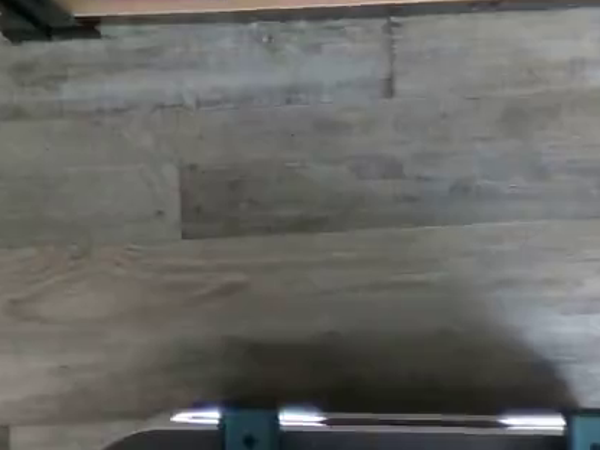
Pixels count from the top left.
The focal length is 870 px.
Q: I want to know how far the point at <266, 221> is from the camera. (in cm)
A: 95.0 cm.
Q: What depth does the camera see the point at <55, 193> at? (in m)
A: 0.972 m.
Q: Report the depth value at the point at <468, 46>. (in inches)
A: 37.3 in.
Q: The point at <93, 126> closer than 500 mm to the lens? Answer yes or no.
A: No.
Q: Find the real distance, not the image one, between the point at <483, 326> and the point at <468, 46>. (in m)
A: 0.302 m.
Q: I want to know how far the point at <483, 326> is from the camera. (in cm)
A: 92.5 cm.
